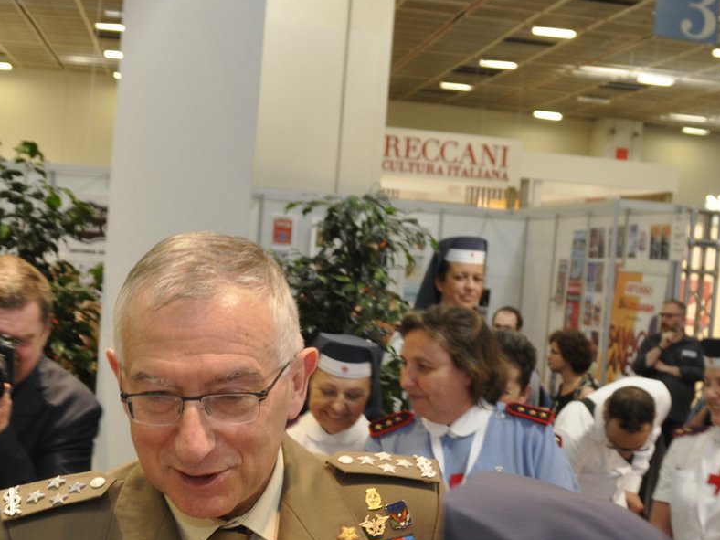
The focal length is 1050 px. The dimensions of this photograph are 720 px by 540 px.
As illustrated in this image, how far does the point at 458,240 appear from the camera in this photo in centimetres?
512

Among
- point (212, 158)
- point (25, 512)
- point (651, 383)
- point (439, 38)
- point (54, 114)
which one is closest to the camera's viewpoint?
point (25, 512)

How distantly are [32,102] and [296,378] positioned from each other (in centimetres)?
1981

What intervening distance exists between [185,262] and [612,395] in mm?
3335

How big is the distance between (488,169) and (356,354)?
992 centimetres

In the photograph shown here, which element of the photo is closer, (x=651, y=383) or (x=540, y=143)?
(x=651, y=383)

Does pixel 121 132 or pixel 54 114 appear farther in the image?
pixel 54 114

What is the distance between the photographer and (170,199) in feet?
12.5

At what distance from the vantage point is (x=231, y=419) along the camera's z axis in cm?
124

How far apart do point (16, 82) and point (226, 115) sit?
1735cm

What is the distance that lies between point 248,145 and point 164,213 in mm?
394

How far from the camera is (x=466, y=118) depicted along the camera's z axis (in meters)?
22.5

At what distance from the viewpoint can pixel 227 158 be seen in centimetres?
383

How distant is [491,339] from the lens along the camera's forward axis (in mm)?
3341

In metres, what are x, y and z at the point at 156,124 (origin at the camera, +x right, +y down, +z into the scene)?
(-0.74, -0.52, 3.83)

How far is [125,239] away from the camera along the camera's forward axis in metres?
3.86

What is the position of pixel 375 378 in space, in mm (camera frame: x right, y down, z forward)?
(55, 408, 3916)

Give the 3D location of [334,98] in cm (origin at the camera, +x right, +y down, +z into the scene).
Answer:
(-21, -138, 860)

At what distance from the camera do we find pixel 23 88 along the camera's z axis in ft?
65.3

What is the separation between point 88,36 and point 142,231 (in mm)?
13889

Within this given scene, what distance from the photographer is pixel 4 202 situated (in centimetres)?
1040

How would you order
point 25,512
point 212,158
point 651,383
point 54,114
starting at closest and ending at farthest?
1. point 25,512
2. point 212,158
3. point 651,383
4. point 54,114

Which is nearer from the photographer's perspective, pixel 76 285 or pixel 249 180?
pixel 249 180
